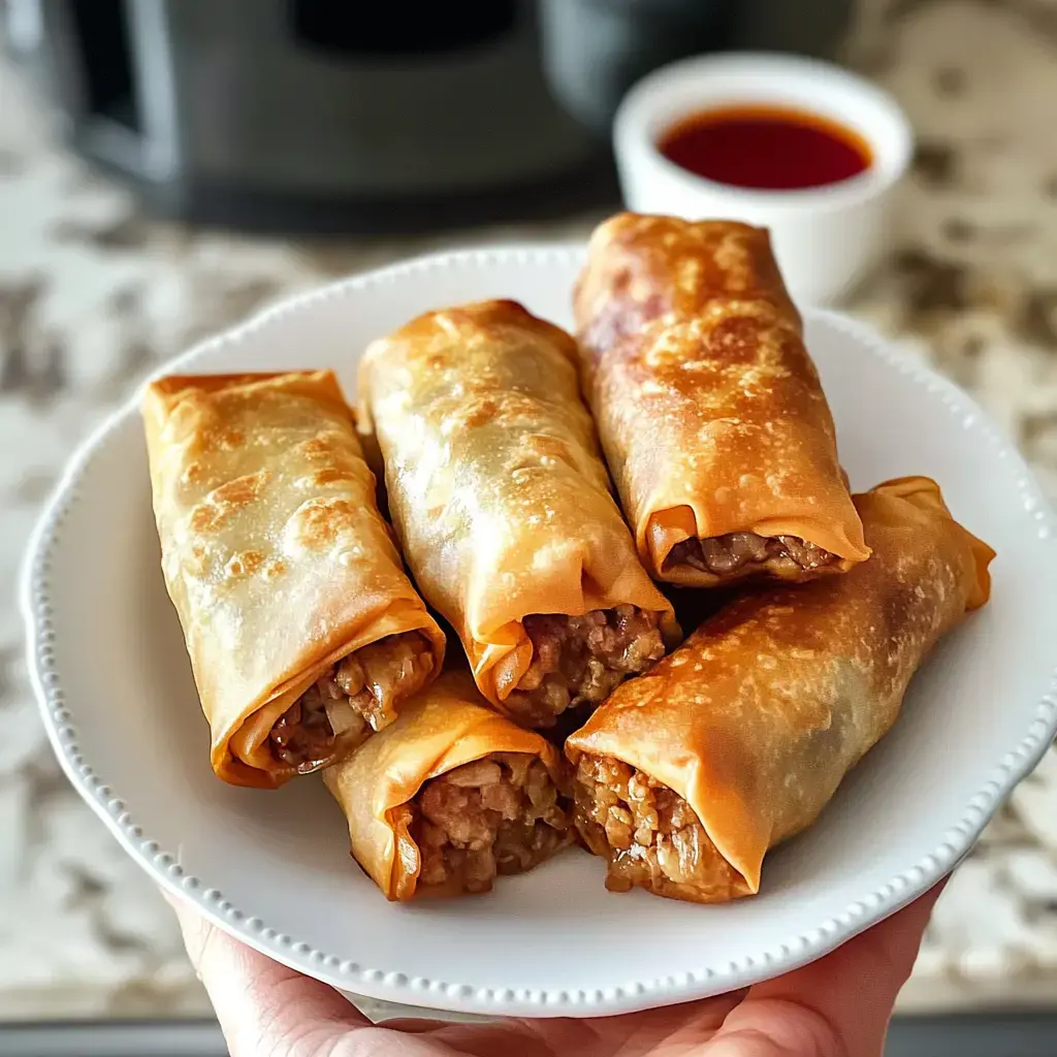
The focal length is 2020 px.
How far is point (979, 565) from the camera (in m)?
0.402
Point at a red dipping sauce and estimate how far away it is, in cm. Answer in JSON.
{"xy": [765, 147], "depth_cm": 56.3}
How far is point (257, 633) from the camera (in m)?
0.369
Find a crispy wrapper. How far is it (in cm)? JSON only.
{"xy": [789, 691], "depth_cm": 37.0}
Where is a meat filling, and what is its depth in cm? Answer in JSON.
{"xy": [648, 836], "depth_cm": 36.2}
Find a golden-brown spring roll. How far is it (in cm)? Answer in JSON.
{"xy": [512, 508], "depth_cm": 37.6}
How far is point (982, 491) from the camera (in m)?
0.426
